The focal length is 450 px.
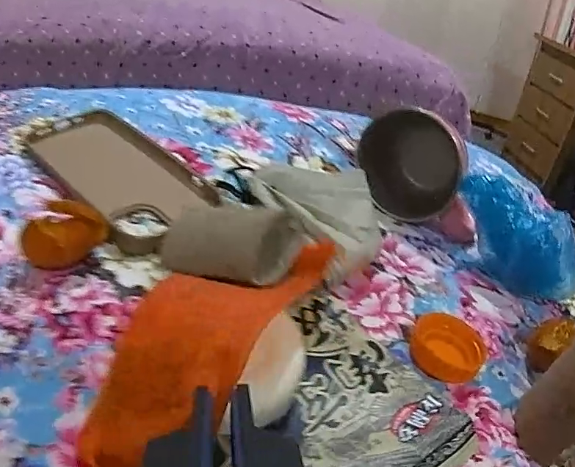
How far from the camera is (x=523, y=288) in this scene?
0.268 meters

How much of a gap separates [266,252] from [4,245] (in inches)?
5.51

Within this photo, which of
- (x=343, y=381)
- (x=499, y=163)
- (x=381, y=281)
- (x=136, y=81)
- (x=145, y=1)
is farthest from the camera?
(x=145, y=1)

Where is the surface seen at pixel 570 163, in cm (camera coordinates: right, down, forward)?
(140.4, -37.4, 190.2)

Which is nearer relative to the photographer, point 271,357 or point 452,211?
point 271,357

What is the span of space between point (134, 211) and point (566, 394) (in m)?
0.248

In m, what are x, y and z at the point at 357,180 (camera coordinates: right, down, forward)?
(0.046, -0.035, 0.293)

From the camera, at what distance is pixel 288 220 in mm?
192

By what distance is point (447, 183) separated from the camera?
0.998 ft

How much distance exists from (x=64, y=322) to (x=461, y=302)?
215mm

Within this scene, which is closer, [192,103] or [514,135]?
[192,103]

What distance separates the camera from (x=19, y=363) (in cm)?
15.3

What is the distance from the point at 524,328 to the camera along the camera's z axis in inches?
9.84

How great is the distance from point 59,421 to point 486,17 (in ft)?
9.637

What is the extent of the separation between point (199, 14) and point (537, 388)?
41.29 inches

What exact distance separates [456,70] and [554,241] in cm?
263.9

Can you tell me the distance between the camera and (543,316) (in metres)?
0.264

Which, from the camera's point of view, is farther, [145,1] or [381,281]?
[145,1]

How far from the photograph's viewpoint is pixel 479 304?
25.7cm

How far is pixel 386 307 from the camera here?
23.7 cm

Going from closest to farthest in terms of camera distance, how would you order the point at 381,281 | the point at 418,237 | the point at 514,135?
the point at 381,281
the point at 418,237
the point at 514,135

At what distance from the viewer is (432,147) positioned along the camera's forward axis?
30.5 centimetres

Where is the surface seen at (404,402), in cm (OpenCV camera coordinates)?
(4.9, 6.6, 16.9)
